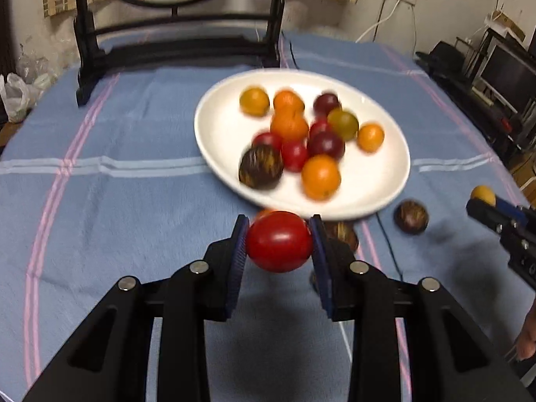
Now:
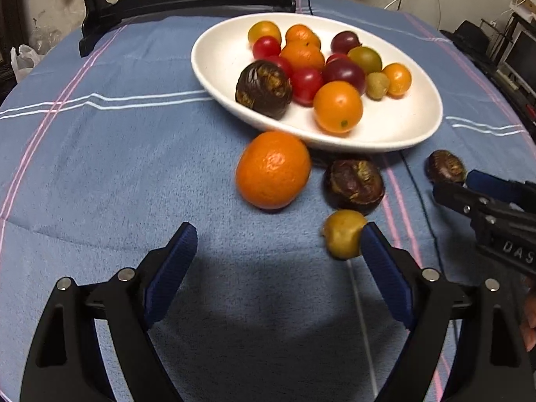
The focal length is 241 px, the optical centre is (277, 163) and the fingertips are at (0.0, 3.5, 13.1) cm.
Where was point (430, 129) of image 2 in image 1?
[398, 186]
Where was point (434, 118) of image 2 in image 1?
[402, 174]
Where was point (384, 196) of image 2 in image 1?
[358, 246]
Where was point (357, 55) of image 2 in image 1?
[336, 119]
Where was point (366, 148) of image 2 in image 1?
[344, 215]
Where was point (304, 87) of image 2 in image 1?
[293, 159]
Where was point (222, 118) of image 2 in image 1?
[226, 188]
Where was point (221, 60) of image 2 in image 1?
[218, 129]
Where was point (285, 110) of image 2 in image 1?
[279, 181]
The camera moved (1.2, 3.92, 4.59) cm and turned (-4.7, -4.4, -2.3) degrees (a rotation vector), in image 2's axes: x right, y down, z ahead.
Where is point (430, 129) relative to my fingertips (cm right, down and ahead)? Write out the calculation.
In image 1: (398, 186)
Lens distortion: too large to triangulate
Depth ≈ 16.0 cm
Right of the camera ≈ 11.9 cm
Down from the camera ≈ -2.6 cm
From the fingertips = (right, down, depth) - fingertips = (11.9, -2.6, 16.0) - (0.0, 3.5, 13.1) = (11.9, -6.1, 2.9) cm
Between the fingers? no
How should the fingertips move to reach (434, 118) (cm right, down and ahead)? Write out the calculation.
In image 1: (402, 174)
Lens distortion: too large to triangulate
Depth ≈ 17.9 cm
Right of the camera ≈ 13.9 cm
Down from the camera ≈ -4.0 cm
From the fingertips = (right, down, depth) - fingertips = (13.9, -4.0, 17.9) - (0.0, 3.5, 13.1) = (13.9, -7.5, 4.8) cm
Between the fingers? no
